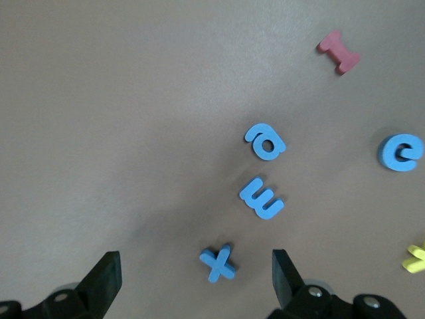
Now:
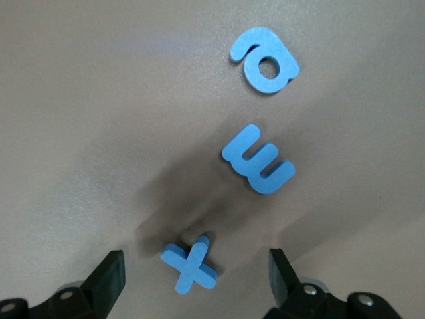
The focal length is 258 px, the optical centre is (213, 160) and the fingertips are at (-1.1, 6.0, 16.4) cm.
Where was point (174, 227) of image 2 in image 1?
[207, 239]
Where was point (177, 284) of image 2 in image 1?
[210, 276]
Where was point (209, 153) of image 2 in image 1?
[231, 194]
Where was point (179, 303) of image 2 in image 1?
[211, 288]
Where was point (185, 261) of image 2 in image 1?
[215, 261]
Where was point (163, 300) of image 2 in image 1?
[199, 286]
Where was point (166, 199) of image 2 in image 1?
[203, 221]
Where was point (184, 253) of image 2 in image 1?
[215, 256]
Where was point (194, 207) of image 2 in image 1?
[221, 226]
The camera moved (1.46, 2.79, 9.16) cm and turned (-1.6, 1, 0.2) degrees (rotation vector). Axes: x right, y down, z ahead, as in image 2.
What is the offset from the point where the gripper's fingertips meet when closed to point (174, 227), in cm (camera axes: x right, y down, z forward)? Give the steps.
Same point in image 1: (207, 239)
Lens distortion: small
Without the rotation = (207, 239) rotated by (1.6, -1, -0.2) degrees = (203, 231)
Parallax in x = 203 - 174 = 29 px
Pixels from centre = 203 - 213 = -10 px
Depth = (focal length * move right - pixels from centre * move ahead) / parallax = (258 * 1.46 - (-10) * 9.16) / 29 = (376.68 - (-91.6)) / 29 = 468.28 / 29 = 16.1 cm
Right of the camera = (x - centre x) * depth / focal length = (174 - 213) * 16.1 / 258 = -2.4 cm
Down from the camera = (y - centre y) * depth / focal length = (227 - 160) * 16.1 / 258 = 4.2 cm
From the fingertips = (right, down, depth) - fingertips = (-2.4, 4.2, 16.1) - (-1.1, 6.0, 16.4) = (-1.3, -1.8, -0.3) cm
If I closed now, would that point be between the fingertips? maybe
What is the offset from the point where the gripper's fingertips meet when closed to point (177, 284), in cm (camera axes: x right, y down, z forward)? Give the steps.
Same point in image 1: (210, 276)
Lens distortion: small
Without the rotation = (210, 276) rotated by (1.6, -1, -0.2) degrees = (206, 267)
Parallax in x = 206 - 177 = 29 px
Pixels from centre = 206 - 213 = -7 px
Depth = (focal length * move right - pixels from centre * move ahead) / parallax = (258 * 1.46 - (-7) * 9.16) / 29 = (376.68 - (-64.12)) / 29 = 440.8 / 29 = 15.2 cm
Right of the camera = (x - centre x) * depth / focal length = (177 - 213) * 15.2 / 258 = -2.1 cm
Down from the camera = (y - centre y) * depth / focal length = (284 - 160) * 15.2 / 258 = 7.3 cm
From the fingertips = (right, down, depth) - fingertips = (-2.1, 7.3, 15.2) - (-1.1, 6.0, 16.4) = (-1.0, 1.3, -1.2) cm
If I closed now, would that point be between the fingertips? maybe
